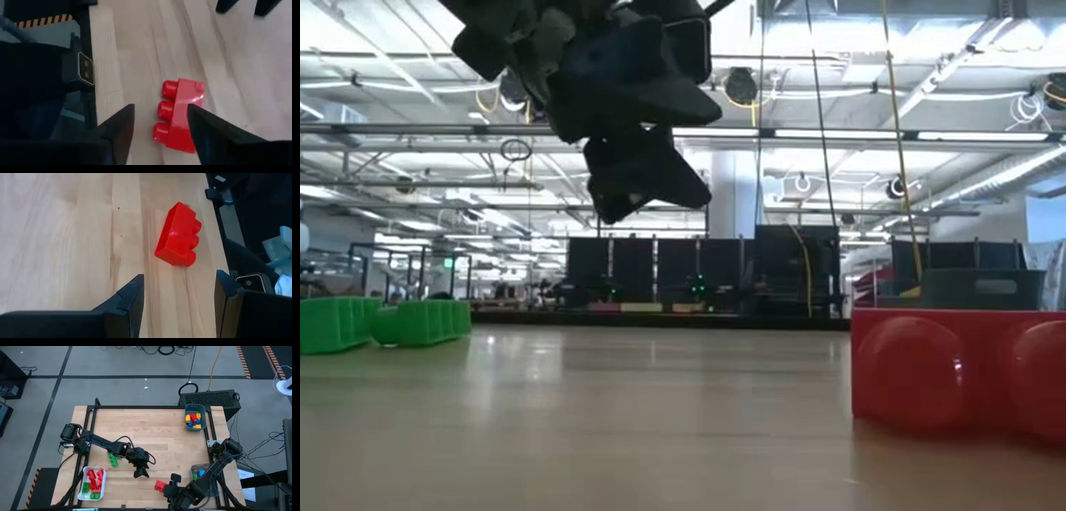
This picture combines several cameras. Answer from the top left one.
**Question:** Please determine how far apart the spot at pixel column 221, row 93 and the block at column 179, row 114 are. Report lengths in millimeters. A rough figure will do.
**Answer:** A string stretched from the spot at pixel column 221, row 93 to the block at column 179, row 114 would measure 86 mm.

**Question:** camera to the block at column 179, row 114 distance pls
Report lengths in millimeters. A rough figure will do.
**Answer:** The block at column 179, row 114 is at a depth of 200 mm.

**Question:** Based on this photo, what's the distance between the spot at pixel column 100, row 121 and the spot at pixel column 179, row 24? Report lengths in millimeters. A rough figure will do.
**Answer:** Between the spot at pixel column 100, row 121 and the spot at pixel column 179, row 24, the distance is 218 mm.

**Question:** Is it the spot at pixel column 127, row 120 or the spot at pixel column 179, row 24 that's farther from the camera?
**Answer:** Of the two, the spot at pixel column 127, row 120 and the spot at pixel column 179, row 24, the farther is the spot at pixel column 179, row 24.

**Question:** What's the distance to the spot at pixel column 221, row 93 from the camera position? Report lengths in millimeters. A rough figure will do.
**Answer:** The spot at pixel column 221, row 93 sits 234 mm from the camera.

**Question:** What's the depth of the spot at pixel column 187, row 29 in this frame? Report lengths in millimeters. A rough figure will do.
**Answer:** From the lens, the spot at pixel column 187, row 29 is about 267 mm away.

